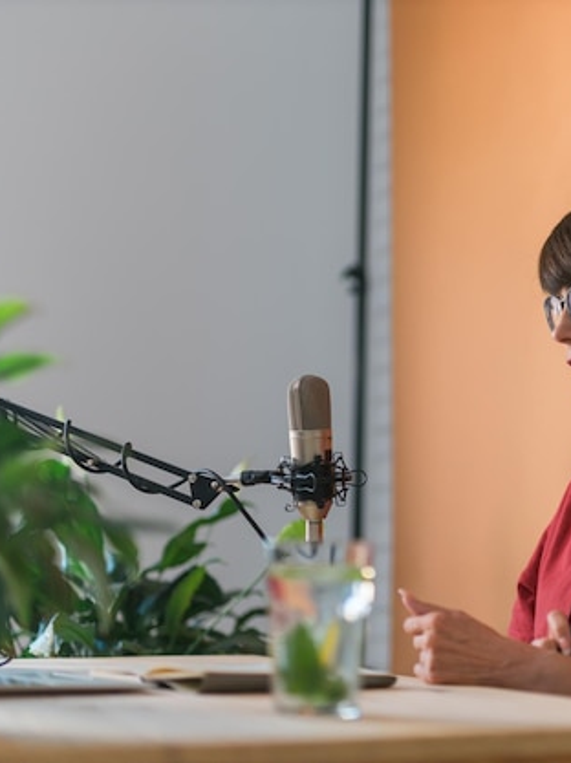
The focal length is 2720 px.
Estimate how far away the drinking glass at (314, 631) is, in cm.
233.4
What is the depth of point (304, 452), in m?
2.99
